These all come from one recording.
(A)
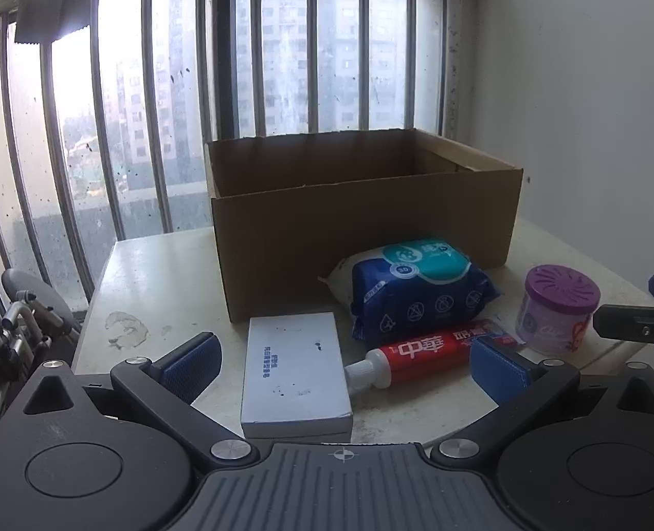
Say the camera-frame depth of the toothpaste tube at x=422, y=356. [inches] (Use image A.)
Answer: Approximately 10 inches.
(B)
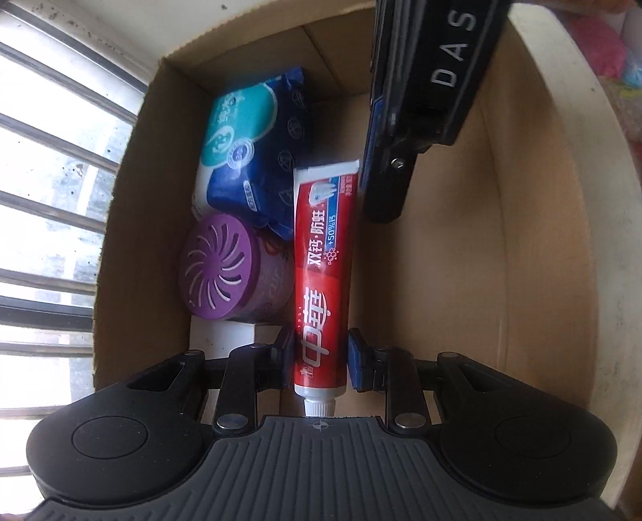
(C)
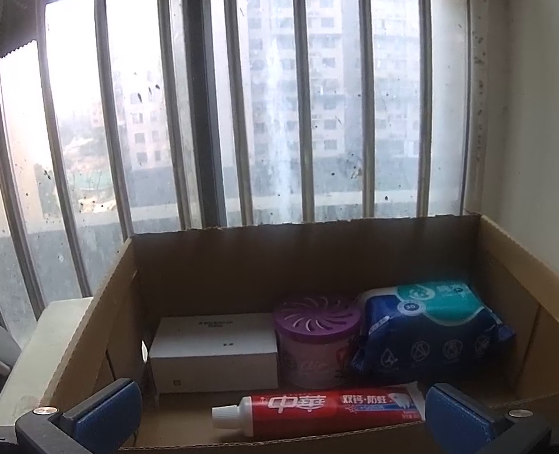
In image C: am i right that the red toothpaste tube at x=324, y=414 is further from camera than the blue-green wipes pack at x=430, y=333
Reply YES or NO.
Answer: NO
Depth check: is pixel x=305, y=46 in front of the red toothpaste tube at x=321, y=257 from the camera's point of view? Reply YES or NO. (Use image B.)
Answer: NO
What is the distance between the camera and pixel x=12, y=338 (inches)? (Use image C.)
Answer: Its depth is about 32 inches.
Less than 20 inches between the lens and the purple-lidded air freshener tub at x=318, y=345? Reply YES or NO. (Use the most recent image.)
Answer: YES
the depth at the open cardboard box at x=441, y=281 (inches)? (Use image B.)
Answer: 6 inches from the camera.
